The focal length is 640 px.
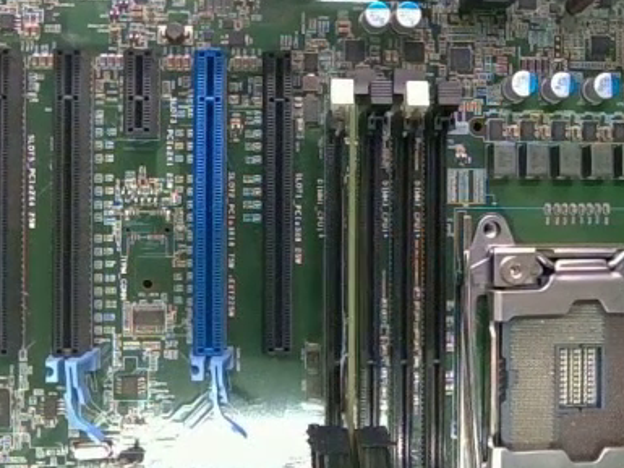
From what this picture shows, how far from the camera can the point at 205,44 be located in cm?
19.6

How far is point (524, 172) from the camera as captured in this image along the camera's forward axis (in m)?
0.200

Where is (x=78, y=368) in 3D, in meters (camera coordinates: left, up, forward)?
(0.067, -0.039, 0.186)

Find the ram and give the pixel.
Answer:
(354,284)

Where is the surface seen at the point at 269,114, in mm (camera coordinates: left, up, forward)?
(13, 36, 193)

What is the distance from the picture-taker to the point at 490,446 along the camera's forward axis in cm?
20.1

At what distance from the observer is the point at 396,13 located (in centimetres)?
19.1

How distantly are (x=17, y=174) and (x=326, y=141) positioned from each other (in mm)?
95

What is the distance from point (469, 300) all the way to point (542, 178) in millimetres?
46

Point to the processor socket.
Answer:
(581, 373)

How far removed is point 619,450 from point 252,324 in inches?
4.86

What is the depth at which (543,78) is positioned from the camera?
0.663 feet

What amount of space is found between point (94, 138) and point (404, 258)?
0.102 meters

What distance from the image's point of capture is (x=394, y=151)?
0.650 feet

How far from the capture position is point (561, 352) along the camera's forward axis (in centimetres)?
20.2

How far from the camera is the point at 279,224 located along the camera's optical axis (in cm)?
19.7
